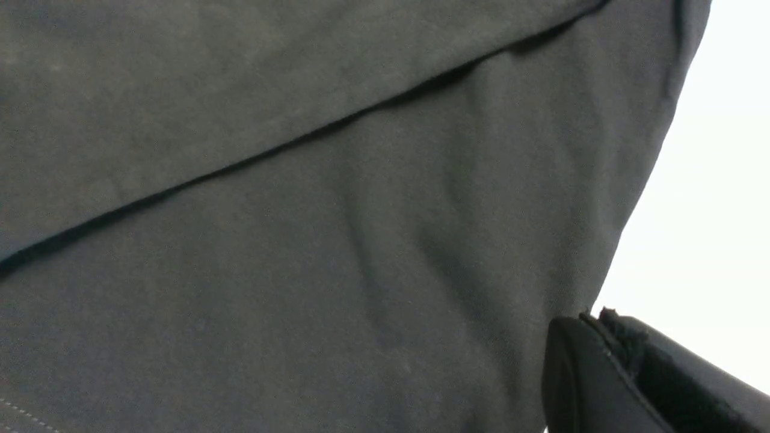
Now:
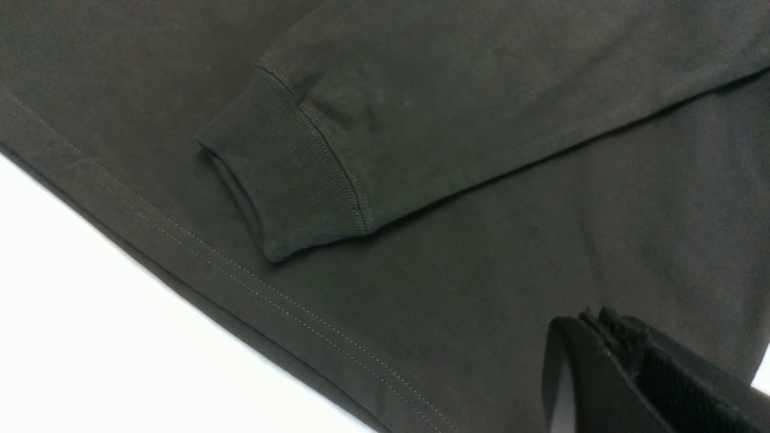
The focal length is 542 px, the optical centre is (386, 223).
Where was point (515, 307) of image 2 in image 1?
[257, 333]
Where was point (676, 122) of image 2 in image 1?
[466, 80]
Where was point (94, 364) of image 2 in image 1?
out of view
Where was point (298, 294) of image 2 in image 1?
out of view
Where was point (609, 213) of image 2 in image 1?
[383, 199]
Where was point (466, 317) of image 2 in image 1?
[186, 354]
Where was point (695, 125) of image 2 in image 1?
[488, 84]
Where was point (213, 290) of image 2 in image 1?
out of view
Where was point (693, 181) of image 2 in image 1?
[486, 156]
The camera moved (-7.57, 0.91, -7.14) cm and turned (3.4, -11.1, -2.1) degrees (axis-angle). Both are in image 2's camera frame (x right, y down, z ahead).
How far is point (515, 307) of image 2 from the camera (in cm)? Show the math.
Match in image 1: (257, 333)
Lens distortion: small
Without the rotation = (257, 333) rotated by (-3.4, 11.1, 2.1) degrees = (359, 361)
Disparity in x = 359 − 515 = -156 px
Pixels from centre = 359 − 386 = -27 px
Depth = (focal length × move right − pixels from centre × move ahead) / disparity = (542 × (-7.57) − (-27) × (-7.14)) / (-156) = (-4102.94 − 192.78) / (-156) = -4295.72 / (-156) = 27.5 cm
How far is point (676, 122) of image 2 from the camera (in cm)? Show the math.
Match in image 1: (466, 80)
Lens distortion: small
Without the rotation = (466, 80) rotated by (-3.4, 11.1, 2.1) degrees = (581, 113)
Disparity in x = 581 − 676 = -95 px
Pixels from centre = 581 − 386 = 195 px
Depth = (focal length × move right − pixels from centre × move ahead) / disparity = (542 × (-7.57) − 195 × (-7.14)) / (-95) = (-4102.94 − (-1392.3)) / (-95) = -2710.64 / (-95) = 28.5 cm
